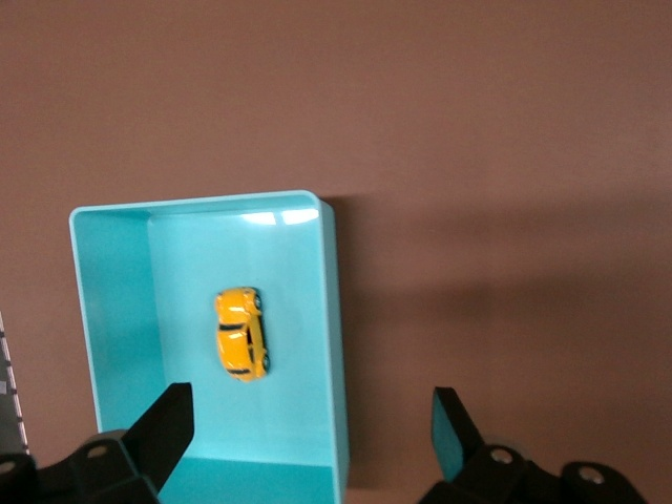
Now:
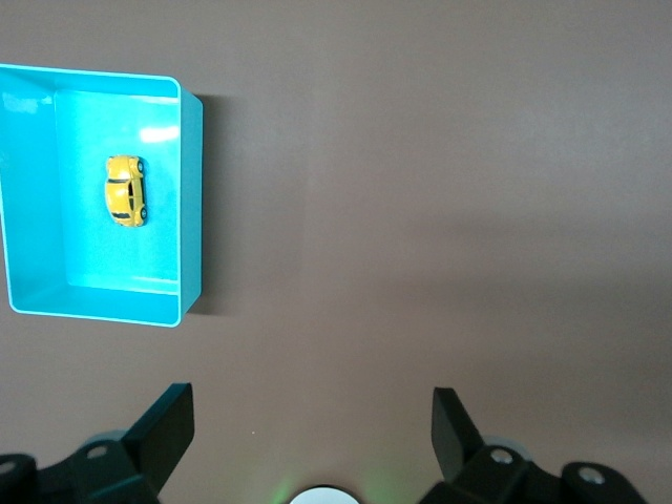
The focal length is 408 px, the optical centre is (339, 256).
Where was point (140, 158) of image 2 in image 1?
[256, 289]
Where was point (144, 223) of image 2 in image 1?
[267, 374]
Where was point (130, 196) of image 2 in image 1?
[249, 345]
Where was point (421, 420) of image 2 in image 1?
out of view
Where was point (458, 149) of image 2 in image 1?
out of view
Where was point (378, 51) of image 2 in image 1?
[583, 94]
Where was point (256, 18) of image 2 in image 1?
[395, 83]
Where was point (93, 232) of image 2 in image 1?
[205, 390]
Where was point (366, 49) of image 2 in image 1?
[564, 94]
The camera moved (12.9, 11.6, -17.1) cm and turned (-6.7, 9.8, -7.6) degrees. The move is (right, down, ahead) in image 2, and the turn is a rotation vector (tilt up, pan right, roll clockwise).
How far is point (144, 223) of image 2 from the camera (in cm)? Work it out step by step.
Match in image 1: (267, 374)
Lens distortion: small
Corrected for the turn = (267, 374) rotated by (6.7, -9.8, 7.6) degrees = (183, 313)
Parallax in y = 313 − 223 = 90 px
Pixels from centre = 313 − 256 = 57 px
Depth = (focal length × move down − pixels from centre × move ahead) / parallax = (408 × 11.6 − 57 × (-17.1)) / 90 = (4732.8 − (-974.7)) / 90 = 5707.5 / 90 = 63.4 cm
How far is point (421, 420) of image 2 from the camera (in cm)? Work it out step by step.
Match in image 1: out of view, so can't triangulate
Depth ≈ 68.2 cm
